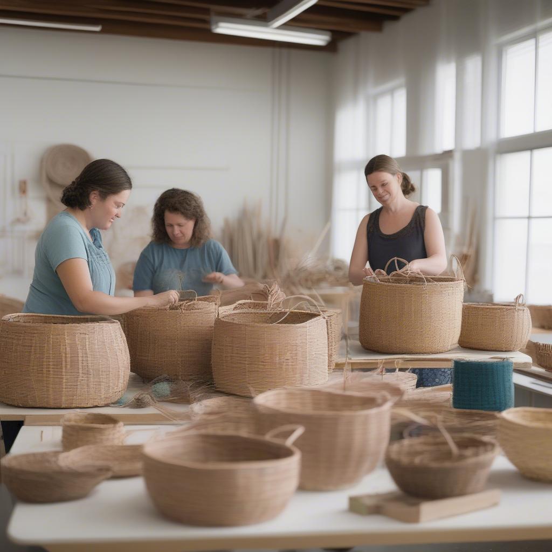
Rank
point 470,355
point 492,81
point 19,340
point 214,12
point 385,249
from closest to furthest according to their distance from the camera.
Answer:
point 19,340, point 470,355, point 385,249, point 492,81, point 214,12

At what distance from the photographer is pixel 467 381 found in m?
1.97

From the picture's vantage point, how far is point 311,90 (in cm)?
764

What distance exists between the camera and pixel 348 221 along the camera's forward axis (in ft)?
23.8

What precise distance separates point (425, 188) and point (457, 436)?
4.46 metres

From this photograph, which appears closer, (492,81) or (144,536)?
(144,536)

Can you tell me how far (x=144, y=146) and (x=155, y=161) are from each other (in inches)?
6.8

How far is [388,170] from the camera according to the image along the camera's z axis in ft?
10.5

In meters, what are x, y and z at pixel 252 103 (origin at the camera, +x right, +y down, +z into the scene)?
(-0.24, -1.74, 7.43)

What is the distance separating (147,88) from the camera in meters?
7.06

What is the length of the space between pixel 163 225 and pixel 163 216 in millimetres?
52

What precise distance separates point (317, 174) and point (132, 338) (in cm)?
556

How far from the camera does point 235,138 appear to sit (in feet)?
24.2

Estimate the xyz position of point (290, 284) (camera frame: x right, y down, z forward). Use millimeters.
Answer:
(121, 73, 6051)

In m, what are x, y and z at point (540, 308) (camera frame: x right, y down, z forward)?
(1.52, 0.19, 4.23)

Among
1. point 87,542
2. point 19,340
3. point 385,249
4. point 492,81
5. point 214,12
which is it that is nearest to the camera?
point 87,542

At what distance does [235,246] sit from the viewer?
283 inches

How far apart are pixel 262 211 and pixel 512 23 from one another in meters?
3.33

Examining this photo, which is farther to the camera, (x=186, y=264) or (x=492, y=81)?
(x=492, y=81)

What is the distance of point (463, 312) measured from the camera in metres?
2.89

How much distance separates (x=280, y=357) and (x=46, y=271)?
860 mm

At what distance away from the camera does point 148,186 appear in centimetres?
710

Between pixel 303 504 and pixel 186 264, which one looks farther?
pixel 186 264
